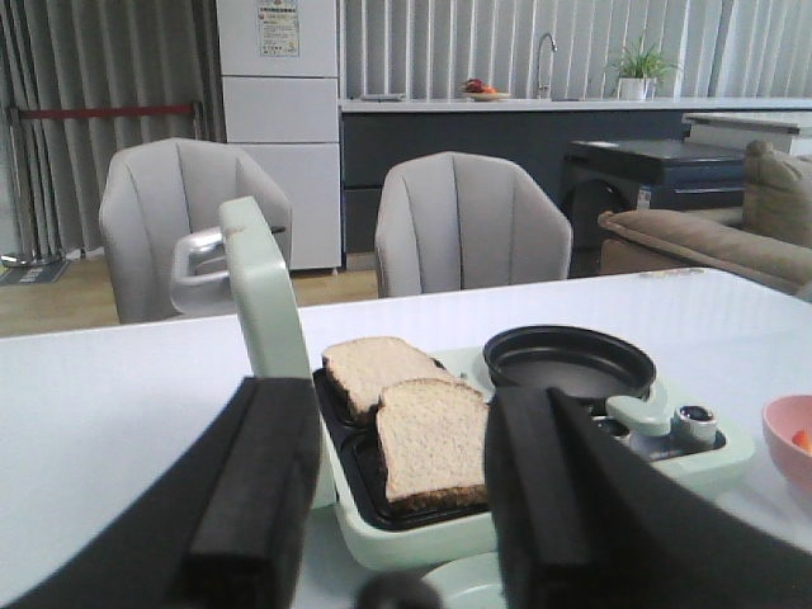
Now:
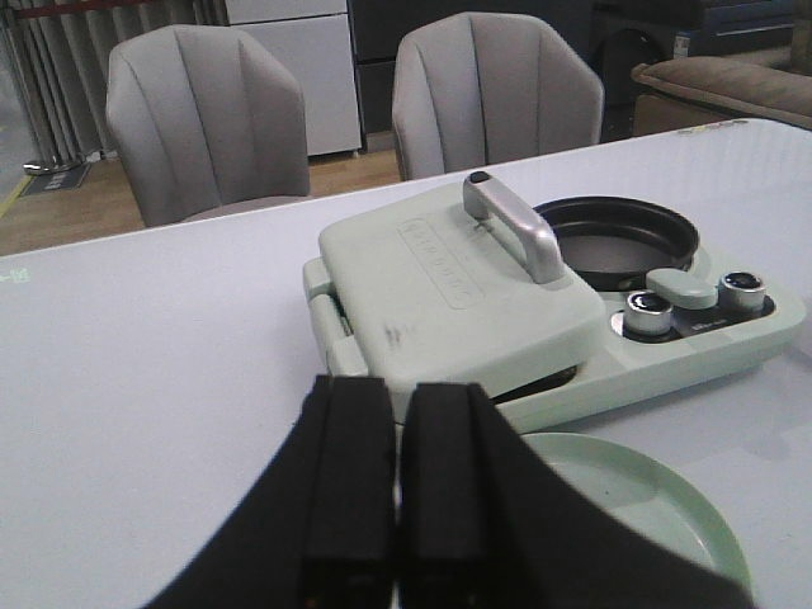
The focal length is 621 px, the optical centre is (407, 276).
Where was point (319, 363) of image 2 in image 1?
hidden
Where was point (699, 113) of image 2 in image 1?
[659, 260]
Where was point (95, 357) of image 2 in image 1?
[62, 447]
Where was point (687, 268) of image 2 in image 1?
[645, 398]
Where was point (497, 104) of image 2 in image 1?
[474, 236]
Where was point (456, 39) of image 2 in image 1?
[439, 175]
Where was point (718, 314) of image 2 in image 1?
[674, 444]
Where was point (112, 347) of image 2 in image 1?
[80, 438]
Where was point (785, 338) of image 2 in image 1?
[735, 471]
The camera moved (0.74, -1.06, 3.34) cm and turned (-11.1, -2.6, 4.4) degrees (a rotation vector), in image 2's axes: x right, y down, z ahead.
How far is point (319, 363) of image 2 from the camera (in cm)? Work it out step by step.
Match in image 1: hidden, so can't triangulate
Depth by eye ≈ 56.7 cm
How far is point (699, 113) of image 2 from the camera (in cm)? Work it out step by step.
Match in image 1: (659, 260)
Lens distortion: small
Corrected for the turn = (659, 260) rotated by (11.1, 2.6, -4.4) degrees = (693, 114)
Parallax in x = 693 - 699 = -6 px, too small to triangulate
Depth by eye ≈ 169.4 cm
